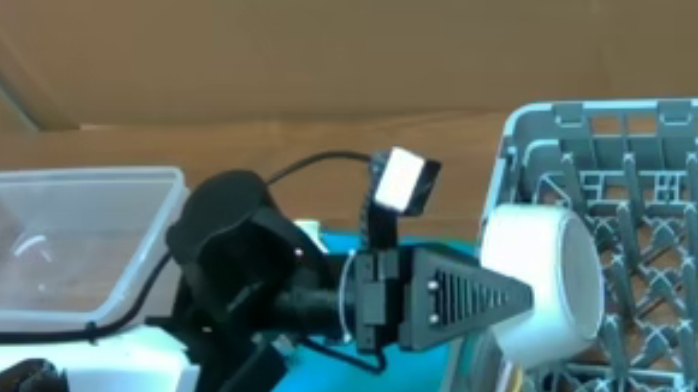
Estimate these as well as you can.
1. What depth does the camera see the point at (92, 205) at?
94.8 cm
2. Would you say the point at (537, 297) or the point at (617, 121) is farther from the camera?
the point at (617, 121)
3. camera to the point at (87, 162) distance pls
110.8 cm
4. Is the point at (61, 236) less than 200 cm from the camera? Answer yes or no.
yes
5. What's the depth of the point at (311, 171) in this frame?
92.8 cm
